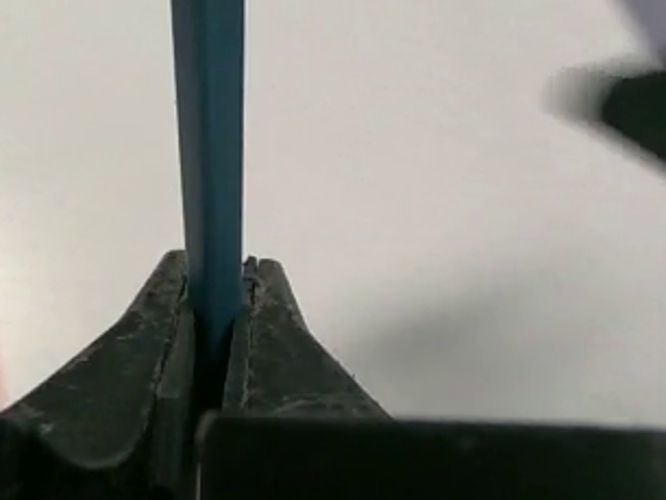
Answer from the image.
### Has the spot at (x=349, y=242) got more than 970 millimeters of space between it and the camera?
nope

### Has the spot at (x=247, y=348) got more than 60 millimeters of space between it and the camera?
yep

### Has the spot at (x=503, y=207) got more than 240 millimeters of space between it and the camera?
yep

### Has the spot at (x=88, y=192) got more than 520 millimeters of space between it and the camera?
nope

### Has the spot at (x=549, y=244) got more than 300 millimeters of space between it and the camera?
yep

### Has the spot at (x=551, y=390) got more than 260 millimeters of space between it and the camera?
yep

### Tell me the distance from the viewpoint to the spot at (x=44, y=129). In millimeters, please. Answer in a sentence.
The distance from the camera to the spot at (x=44, y=129) is 399 millimeters.

